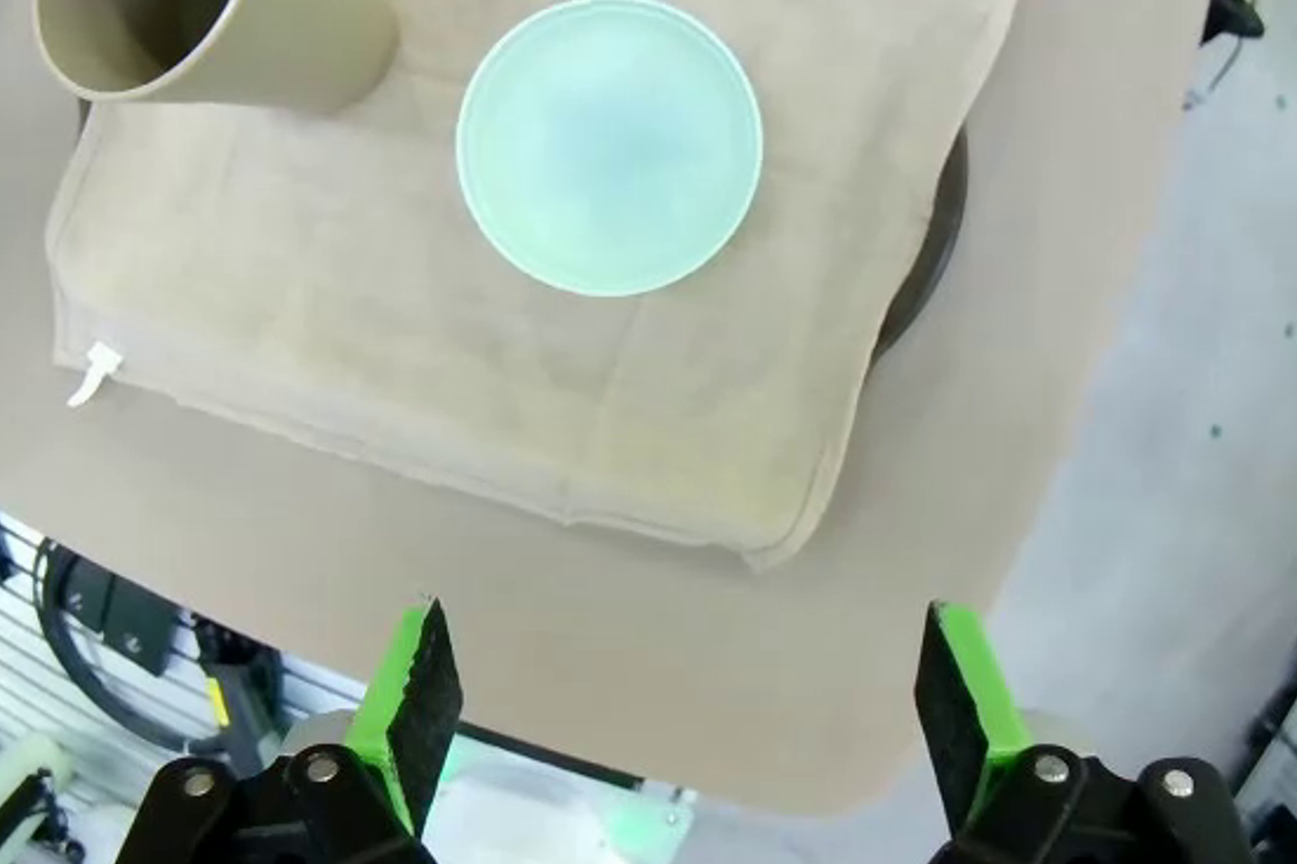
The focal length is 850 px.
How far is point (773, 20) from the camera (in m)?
0.34
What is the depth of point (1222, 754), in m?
1.46
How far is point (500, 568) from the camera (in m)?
0.41
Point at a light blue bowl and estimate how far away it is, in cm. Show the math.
Pixel: (610, 116)
Opposite edges: (457, 145), (761, 145)
Apparent size = 761 - 457 = 304 px
Real size: about 11.4 cm
Depth = focal length * real size / apparent size = 850 * 11.4 / 304 = 31.9 cm
